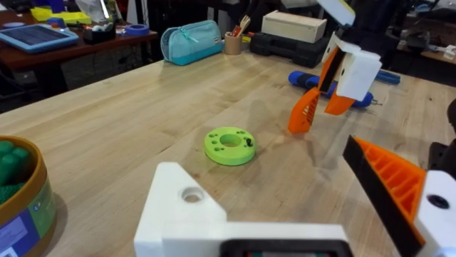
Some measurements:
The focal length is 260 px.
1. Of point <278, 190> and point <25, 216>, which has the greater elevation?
Point <25, 216>.
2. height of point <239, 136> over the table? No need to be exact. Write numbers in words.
Two centimetres.
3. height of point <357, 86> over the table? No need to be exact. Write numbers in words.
Sixteen centimetres.
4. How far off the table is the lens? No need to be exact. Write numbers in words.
Twenty-eight centimetres.
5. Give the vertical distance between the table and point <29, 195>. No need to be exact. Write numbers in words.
Eight centimetres.
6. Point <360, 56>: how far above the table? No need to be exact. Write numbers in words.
Nineteen centimetres.
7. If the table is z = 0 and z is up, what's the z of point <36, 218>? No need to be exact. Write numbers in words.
Five centimetres.
